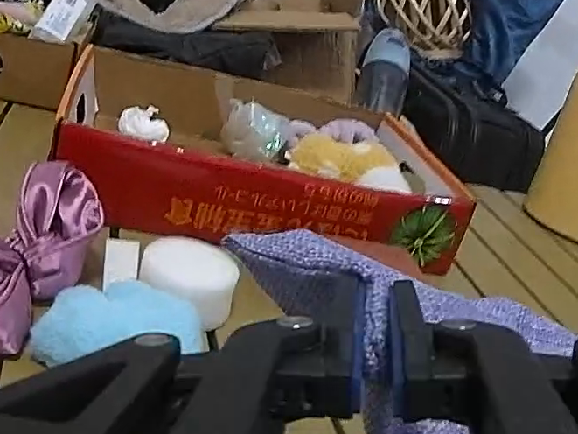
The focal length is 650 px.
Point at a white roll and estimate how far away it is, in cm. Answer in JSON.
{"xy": [194, 269], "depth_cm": 35.9}
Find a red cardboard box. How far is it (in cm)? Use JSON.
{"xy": [184, 186], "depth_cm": 43.3}
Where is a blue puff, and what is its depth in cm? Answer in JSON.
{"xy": [87, 321], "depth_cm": 27.9}
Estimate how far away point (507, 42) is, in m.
1.180
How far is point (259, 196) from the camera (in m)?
0.453
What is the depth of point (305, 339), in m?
0.106
